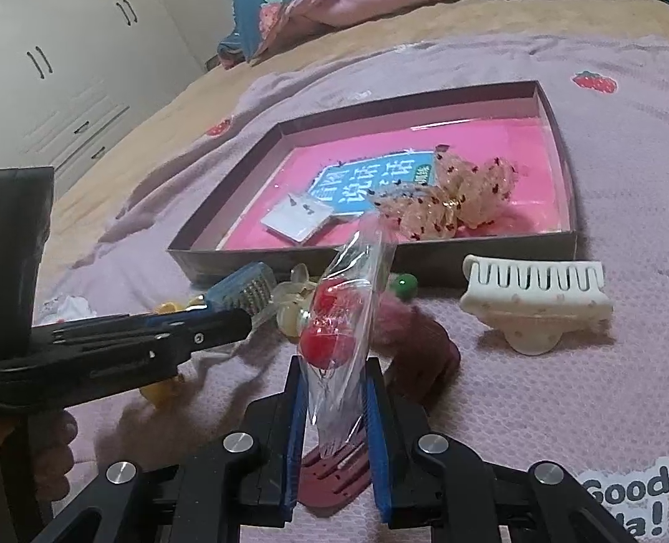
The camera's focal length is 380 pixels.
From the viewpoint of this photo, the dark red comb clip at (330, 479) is 0.16 m away.
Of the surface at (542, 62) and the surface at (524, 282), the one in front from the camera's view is the surface at (524, 282).
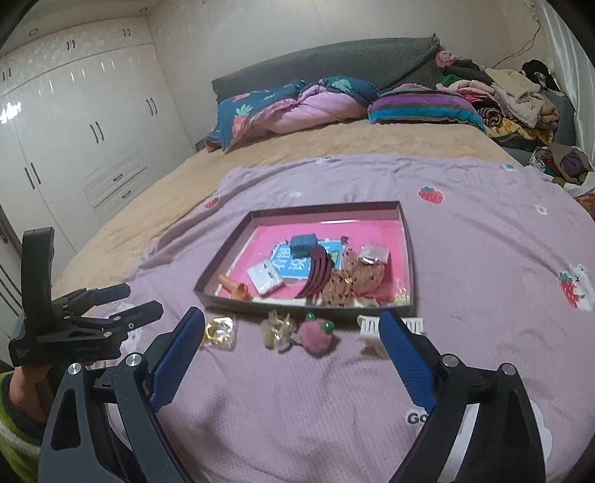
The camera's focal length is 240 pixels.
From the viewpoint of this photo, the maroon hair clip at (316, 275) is 0.32 m away.
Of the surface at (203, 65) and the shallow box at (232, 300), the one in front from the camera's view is the shallow box at (232, 300).
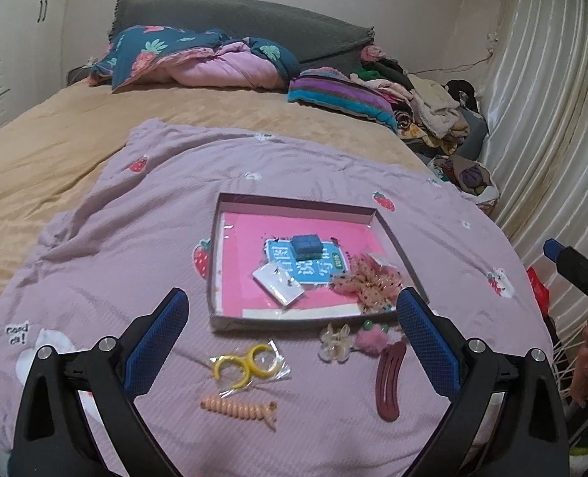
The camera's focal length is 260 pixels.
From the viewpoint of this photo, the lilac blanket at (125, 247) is 0.32 m away.
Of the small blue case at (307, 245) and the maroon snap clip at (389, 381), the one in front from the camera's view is the maroon snap clip.
